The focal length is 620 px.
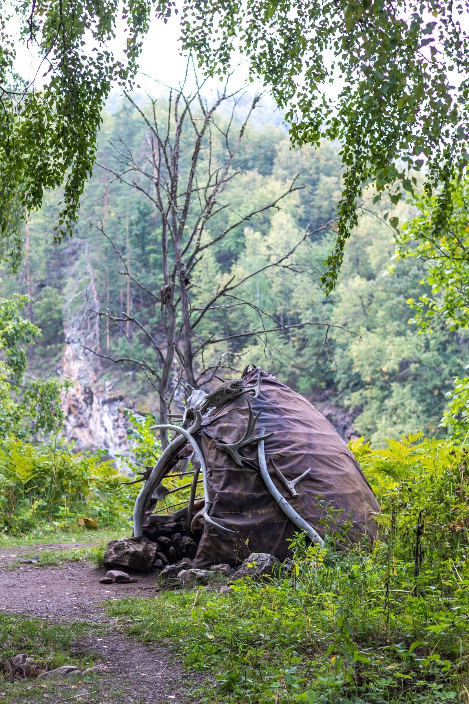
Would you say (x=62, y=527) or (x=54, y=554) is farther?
(x=62, y=527)

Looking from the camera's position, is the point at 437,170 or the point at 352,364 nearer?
the point at 437,170

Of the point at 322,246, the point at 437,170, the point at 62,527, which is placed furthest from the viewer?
the point at 322,246

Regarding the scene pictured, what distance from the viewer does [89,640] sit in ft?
12.4

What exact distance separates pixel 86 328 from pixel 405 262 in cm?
2663

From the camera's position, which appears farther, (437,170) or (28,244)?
(28,244)

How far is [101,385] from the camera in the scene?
5288 cm

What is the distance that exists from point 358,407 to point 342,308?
8458 mm

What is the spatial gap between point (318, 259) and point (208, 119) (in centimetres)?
4912

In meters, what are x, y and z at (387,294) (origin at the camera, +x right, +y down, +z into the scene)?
(11.79, -4.40, 48.09)

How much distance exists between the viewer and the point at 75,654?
356 centimetres

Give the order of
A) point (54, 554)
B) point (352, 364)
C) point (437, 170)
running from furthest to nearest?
point (352, 364), point (54, 554), point (437, 170)

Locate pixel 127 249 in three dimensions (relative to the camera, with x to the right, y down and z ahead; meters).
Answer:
(-9.91, -9.46, 57.75)

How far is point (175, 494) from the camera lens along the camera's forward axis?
933 cm

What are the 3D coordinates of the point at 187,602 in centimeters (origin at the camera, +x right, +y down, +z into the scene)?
(-34, 177, 442)

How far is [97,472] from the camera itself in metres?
10.9

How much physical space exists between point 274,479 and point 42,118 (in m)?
3.41

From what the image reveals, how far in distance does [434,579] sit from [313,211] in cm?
6516

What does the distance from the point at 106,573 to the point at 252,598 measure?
2305 mm

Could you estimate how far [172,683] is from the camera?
309 cm

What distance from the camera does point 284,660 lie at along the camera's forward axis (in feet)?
10.1

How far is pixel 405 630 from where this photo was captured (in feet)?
10.9

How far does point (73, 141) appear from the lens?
4.78 m
